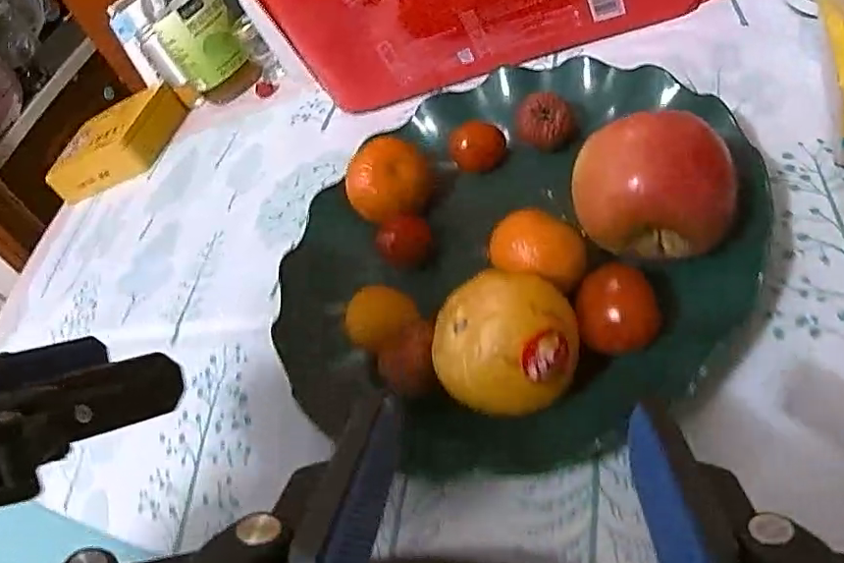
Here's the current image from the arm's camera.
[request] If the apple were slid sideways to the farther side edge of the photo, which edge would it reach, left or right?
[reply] left
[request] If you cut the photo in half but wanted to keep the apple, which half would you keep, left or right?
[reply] right
